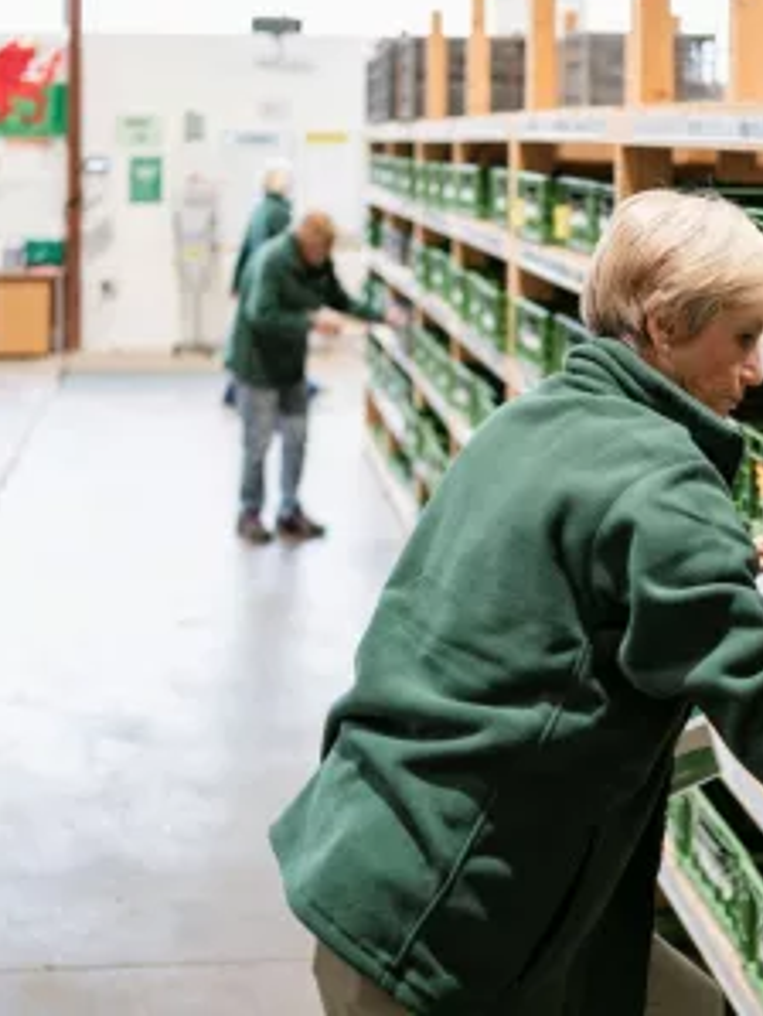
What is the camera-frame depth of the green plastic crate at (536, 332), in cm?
639.8
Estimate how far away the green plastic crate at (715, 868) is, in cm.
417.0
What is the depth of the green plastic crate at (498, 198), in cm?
762.1
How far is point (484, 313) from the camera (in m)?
7.629
